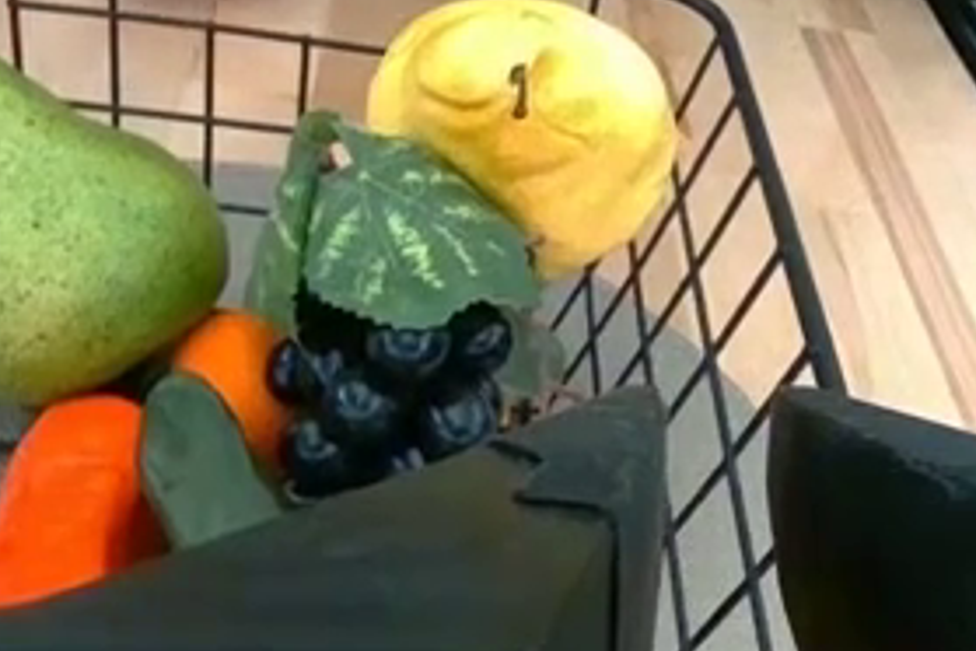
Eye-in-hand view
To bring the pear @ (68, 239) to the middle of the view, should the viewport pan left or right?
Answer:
Left
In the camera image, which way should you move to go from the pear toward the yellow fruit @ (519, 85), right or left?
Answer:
Right
